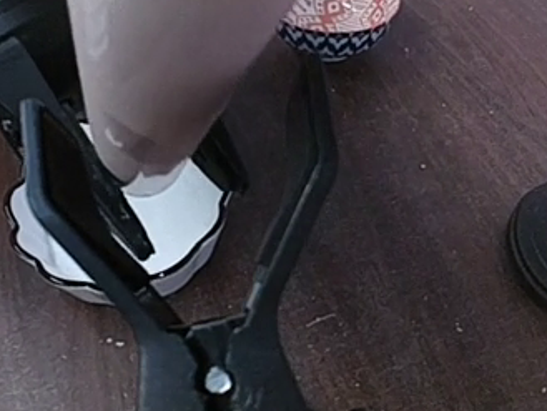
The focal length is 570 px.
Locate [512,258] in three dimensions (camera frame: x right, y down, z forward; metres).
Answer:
(0.154, 0.037, 0.343)

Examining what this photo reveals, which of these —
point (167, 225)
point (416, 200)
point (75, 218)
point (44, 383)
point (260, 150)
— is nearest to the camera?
point (75, 218)

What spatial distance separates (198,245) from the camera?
311 millimetres

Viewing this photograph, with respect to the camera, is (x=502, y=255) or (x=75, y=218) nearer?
(x=75, y=218)

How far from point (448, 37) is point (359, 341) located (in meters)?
0.32

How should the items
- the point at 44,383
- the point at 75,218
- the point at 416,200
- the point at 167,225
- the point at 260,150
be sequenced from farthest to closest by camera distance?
the point at 260,150 > the point at 416,200 > the point at 167,225 > the point at 44,383 > the point at 75,218

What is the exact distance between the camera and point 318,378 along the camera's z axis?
30.6cm

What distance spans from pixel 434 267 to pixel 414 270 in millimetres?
14

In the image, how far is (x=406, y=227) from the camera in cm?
36.8

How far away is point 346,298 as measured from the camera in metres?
0.34

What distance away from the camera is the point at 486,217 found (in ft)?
1.22

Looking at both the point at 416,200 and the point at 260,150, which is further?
the point at 260,150

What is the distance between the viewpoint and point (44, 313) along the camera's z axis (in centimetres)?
32.6

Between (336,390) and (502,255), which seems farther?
(502,255)

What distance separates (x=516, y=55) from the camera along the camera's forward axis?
48.2 centimetres

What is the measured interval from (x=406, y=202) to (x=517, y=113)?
0.14 metres

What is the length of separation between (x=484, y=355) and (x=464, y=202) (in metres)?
0.11

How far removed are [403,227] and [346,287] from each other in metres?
0.06

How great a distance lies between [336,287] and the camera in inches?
13.48

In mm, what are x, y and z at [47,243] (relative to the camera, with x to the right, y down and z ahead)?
(-141, 26, 335)

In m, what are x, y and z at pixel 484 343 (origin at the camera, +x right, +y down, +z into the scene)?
(0.125, 0.084, 0.316)

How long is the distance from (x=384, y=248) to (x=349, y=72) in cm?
17.5

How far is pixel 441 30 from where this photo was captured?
0.50 metres
